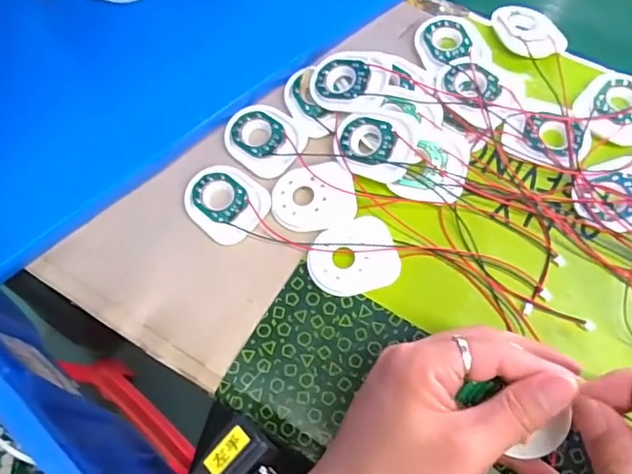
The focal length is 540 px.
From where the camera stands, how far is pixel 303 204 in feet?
1.200

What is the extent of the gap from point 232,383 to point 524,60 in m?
0.307

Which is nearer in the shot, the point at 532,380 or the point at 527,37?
the point at 532,380

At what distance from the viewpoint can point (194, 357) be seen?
33.7 centimetres

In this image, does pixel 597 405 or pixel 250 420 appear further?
pixel 250 420

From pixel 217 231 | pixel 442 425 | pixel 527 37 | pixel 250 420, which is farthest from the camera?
pixel 527 37

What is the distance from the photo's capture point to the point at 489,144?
0.376 meters

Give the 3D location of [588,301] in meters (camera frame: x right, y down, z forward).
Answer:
(0.171, 0.040, 0.337)

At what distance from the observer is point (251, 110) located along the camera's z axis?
1.304ft

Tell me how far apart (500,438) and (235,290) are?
0.184m

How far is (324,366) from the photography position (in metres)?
0.331

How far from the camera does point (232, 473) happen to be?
263 mm

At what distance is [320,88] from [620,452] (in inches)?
11.26

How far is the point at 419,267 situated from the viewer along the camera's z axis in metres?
0.348

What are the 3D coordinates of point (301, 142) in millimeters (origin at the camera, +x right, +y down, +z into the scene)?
(-11, -67, 384)

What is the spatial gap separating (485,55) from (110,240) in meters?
0.298

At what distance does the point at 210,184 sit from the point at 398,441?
0.710ft

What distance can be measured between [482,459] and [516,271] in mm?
140

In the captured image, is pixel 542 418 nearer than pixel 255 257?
Yes

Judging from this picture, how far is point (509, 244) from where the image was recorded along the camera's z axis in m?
0.354

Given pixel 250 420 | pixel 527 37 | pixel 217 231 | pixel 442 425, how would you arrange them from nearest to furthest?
1. pixel 442 425
2. pixel 250 420
3. pixel 217 231
4. pixel 527 37

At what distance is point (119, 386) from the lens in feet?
3.165

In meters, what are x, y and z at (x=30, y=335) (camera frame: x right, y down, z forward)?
(-0.324, 0.112, 0.609)
